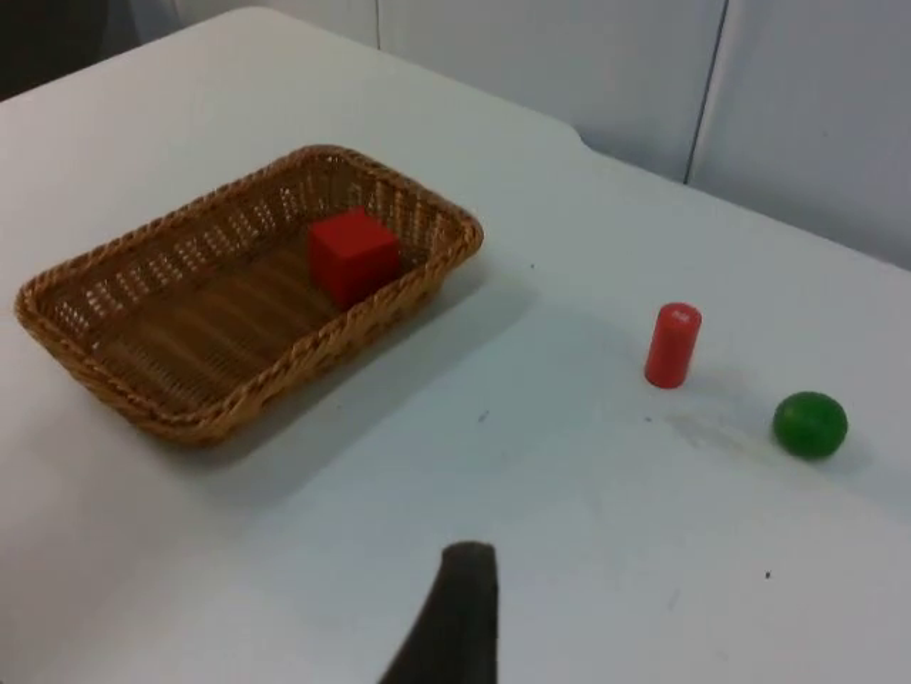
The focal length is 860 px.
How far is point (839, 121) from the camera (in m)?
0.72
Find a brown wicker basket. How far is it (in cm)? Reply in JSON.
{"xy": [194, 317], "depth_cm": 64.2}
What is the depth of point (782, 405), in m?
0.57
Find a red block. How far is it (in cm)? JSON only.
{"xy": [352, 248], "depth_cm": 62.1}
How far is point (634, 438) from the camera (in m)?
0.58
